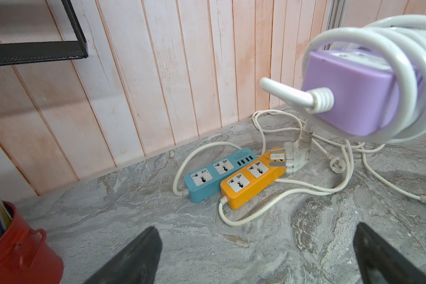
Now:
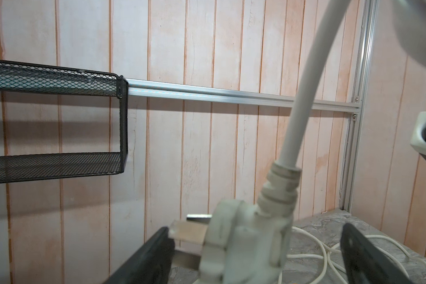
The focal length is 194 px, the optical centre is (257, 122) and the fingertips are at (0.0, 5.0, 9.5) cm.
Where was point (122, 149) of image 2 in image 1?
[77, 35]
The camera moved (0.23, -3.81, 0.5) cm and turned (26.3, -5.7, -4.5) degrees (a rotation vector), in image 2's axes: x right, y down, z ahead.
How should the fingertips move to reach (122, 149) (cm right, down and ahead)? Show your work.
Match in image 1: (77, 35)
Lens distortion: small, but non-square pixels can throw off triangulation
Estimated depth ≈ 27.0 cm
Right of the camera ≈ -18.8 cm
Down from the camera ≈ 3.4 cm
Offset = (right, down, depth) - fingertips = (-18.8, 3.4, 27.0) - (0.0, 5.0, 9.5) = (-18.8, -1.6, 17.5) cm
Between the fingers? no
